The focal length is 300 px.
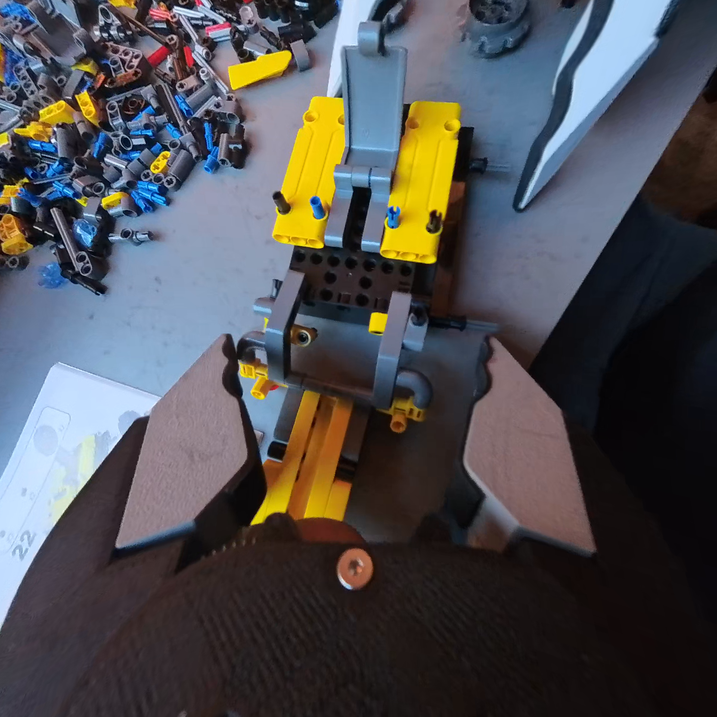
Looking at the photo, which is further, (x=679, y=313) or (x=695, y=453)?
(x=679, y=313)

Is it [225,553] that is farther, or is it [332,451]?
[332,451]

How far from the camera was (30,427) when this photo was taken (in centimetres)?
16.2

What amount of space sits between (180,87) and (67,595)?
0.25 meters

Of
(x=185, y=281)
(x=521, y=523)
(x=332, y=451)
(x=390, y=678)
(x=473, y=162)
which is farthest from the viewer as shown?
(x=185, y=281)

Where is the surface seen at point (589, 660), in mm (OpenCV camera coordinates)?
(31, 41, 41)

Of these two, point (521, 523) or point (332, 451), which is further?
point (332, 451)

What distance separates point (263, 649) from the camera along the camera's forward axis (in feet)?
0.14

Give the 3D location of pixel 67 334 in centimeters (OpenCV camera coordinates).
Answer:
(-16.4, -1.4, 17.0)

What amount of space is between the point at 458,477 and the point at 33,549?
0.21 meters

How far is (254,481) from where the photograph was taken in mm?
72

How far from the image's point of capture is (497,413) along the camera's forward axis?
0.09 m

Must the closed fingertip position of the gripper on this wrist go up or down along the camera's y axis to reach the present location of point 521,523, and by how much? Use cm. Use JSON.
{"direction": "down", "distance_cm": 4.8}

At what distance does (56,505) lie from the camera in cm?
15.2

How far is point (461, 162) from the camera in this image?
147 mm

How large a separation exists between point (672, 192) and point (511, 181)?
1.09 meters

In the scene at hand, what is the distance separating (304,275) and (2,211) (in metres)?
0.21

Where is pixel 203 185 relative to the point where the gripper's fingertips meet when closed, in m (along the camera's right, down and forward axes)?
(-0.091, -0.087, 0.025)

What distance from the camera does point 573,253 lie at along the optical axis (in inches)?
5.91

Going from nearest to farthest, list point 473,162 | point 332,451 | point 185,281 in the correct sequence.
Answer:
point 332,451 → point 473,162 → point 185,281

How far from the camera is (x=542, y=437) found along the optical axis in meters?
0.08

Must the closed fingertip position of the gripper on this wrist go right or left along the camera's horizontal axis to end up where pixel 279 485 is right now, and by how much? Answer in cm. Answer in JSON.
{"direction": "left", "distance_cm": 3.3}

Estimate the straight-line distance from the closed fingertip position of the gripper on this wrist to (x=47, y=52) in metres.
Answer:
0.27

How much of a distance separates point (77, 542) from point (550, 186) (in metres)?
0.22

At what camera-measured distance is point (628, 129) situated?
157mm

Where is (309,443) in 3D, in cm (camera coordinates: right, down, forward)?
(-2.2, 3.8, 13.3)

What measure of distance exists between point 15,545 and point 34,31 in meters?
0.30
